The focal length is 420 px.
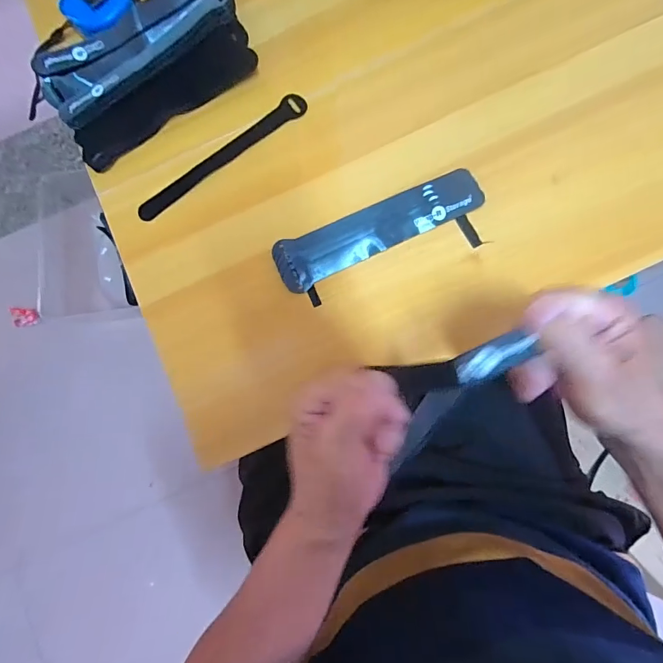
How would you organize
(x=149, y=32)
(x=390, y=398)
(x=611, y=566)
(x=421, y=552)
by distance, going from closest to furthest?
(x=390, y=398) → (x=421, y=552) → (x=611, y=566) → (x=149, y=32)

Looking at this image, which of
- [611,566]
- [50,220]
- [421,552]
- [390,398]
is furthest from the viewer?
[50,220]

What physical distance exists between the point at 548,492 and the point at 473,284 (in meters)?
0.21

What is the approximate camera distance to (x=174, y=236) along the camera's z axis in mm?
418

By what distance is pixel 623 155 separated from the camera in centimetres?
38.0

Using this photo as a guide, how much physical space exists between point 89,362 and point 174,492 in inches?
14.95

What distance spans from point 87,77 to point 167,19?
0.10 meters

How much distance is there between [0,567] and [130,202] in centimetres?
103.5

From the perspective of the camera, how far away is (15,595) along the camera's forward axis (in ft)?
3.16

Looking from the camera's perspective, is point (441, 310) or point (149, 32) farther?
point (149, 32)

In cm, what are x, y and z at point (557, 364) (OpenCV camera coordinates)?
(13.7, 2.0, 25.4)

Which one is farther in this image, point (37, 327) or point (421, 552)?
point (37, 327)

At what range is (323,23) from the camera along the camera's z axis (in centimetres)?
43.9

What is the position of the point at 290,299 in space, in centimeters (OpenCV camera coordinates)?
(-3.8, -3.0, 39.4)

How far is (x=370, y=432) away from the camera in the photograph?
254 millimetres

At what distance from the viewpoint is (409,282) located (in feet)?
1.27

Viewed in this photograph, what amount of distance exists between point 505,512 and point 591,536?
7.4 centimetres

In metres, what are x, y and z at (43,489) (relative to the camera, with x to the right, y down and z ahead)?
(-0.674, 0.369, 0.984)

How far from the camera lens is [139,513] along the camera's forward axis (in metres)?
1.02

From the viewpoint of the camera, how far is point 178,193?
1.401 ft

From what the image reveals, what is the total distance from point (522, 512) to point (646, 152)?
34.7 centimetres

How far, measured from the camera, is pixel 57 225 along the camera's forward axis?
926 mm

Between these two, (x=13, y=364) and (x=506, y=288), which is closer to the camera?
(x=506, y=288)
